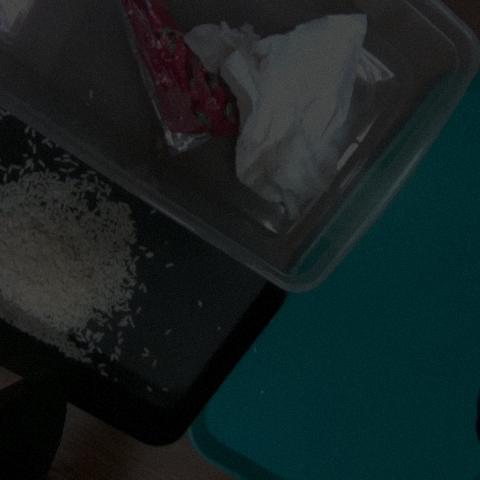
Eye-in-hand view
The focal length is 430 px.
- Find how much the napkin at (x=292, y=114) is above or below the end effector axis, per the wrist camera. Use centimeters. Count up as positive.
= 1.9
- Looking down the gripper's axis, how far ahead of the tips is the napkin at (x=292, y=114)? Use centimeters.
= 24.0
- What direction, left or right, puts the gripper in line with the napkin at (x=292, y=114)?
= right
